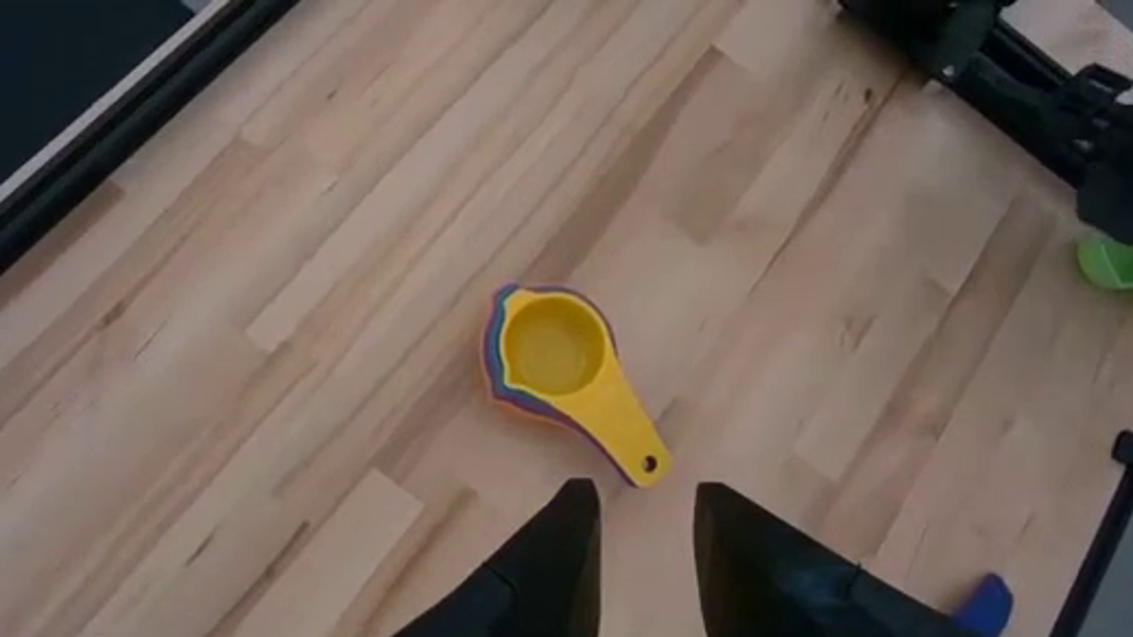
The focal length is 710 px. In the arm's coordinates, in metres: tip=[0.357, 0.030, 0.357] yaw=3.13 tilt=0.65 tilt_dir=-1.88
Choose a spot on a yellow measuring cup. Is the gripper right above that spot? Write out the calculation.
Yellow measuring cup: at (553, 367)
Spot straight below the gripper: (489, 577)
Offset right in the image: about 0.030 m
Offset up in the image: about 0.123 m
Image right, in the arm's axes = (cos(yaw), sin(yaw)) = (cos(3.13), sin(3.13)) = (-1.000, 0.012)
Image up, in the arm's axes = (-sin(yaw), cos(yaw)) = (-0.012, -1.000)
Move = offset right * image right + offset up * image up = 0.030 * (-1.000, 0.012) + 0.123 * (-0.012, -1.000) = (-0.031, -0.123) m
Target = tip + move = (0.357, 0.030) + (-0.031, -0.123) = (0.326, -0.093) m
Distance to move = sqrt((-0.031)^2 + (-0.123)^2) = 0.127 m
Lined up (within 0.02 m)? 0.127 >= 0.02, so no
